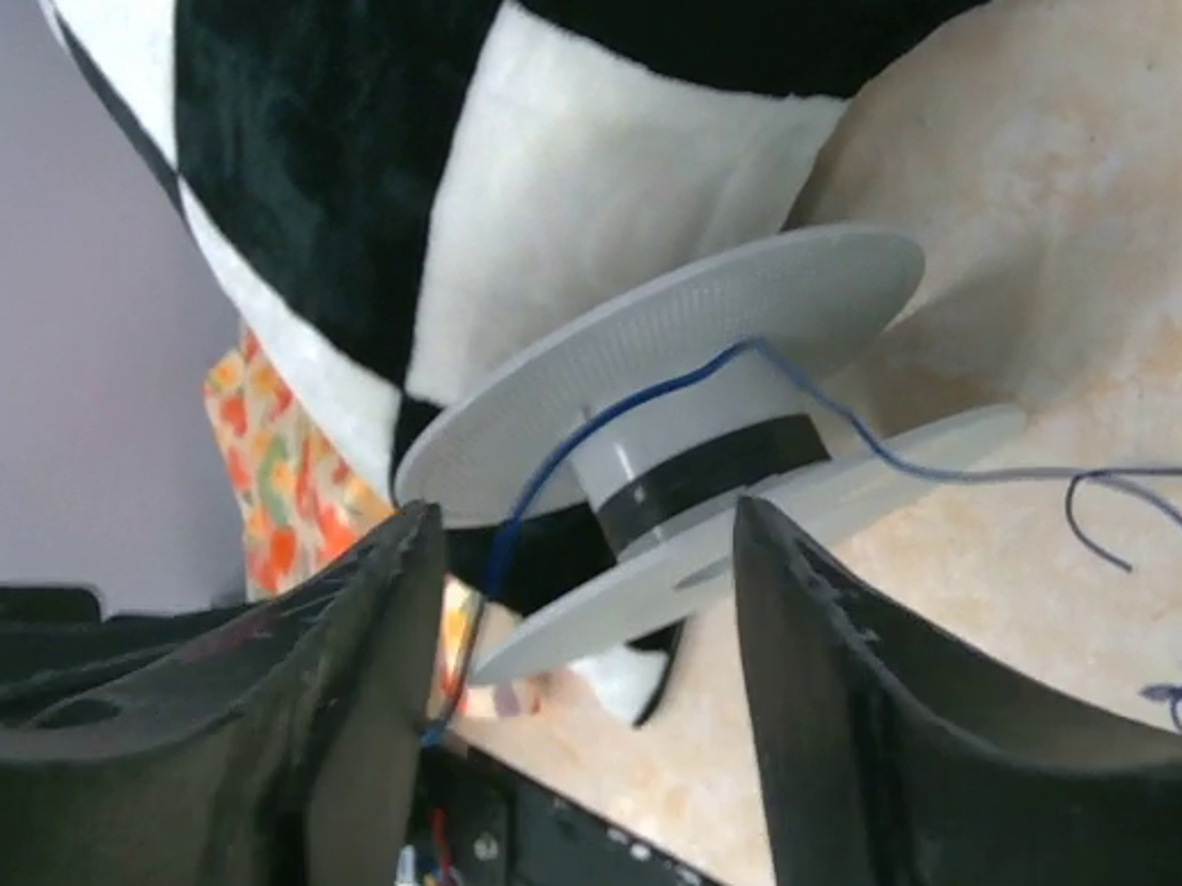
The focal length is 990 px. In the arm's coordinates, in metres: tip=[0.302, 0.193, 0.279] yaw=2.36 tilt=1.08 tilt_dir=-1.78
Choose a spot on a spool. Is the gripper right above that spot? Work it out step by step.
Spool: at (805, 289)
Where the gripper would land: (1142, 421)
Error right in the picture ≈ -0.068 m
Error up in the picture ≈ 0.043 m
Picture right, in the arm's axes = (cos(yaw), sin(yaw)) = (cos(2.36), sin(2.36)) = (-0.710, 0.704)
Picture up, in the arm's axes = (-sin(yaw), cos(yaw)) = (-0.704, -0.710)
Move = error right * picture right + error up * picture up = -0.068 * (-0.710, 0.704) + 0.043 * (-0.704, -0.710) = (0.018, -0.078) m
Goal = tip + move = (0.302, 0.193) + (0.018, -0.078) = (0.320, 0.115) m
Distance to move = sqrt(0.018^2 + (-0.078)^2) = 0.080 m
Lined up (within 0.02 m)? 0.080 >= 0.02, so no
